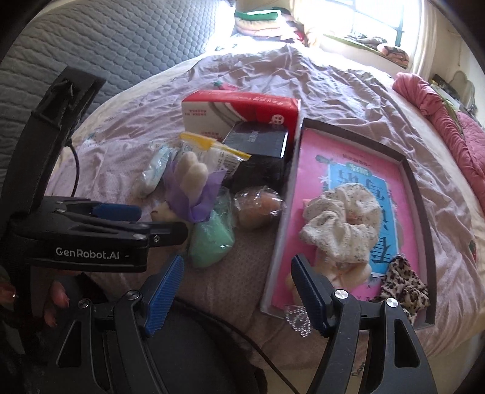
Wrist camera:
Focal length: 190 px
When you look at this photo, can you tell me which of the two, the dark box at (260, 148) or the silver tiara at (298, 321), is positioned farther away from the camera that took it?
The dark box lies farther out.
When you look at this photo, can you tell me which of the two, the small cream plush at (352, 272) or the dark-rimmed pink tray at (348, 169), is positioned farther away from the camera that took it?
The dark-rimmed pink tray lies farther out.
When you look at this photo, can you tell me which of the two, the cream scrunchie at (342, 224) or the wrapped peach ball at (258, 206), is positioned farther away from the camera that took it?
The wrapped peach ball lies farther out.
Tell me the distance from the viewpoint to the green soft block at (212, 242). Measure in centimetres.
Somewhere near 16.3 centimetres.
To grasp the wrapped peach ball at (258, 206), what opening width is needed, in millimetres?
46 millimetres, roughly.
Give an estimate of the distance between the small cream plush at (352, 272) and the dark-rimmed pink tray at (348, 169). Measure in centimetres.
It's about 18.3 centimetres.
